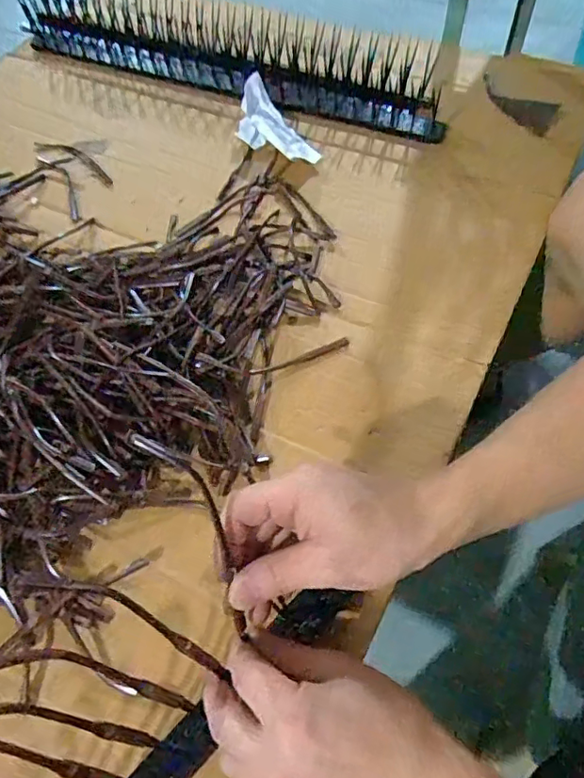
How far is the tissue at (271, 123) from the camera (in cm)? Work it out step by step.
Opposite edges: (248, 76), (315, 164)
Real span ≈ 13.0 cm
Span in the image = sqrt((315 - 248)^2 + (164 - 76)^2) = 111 px
Focal length ≈ 550 px
Distance = focal length * real span / span in the image = 550 * 13.0 / 111 = 64.4 cm
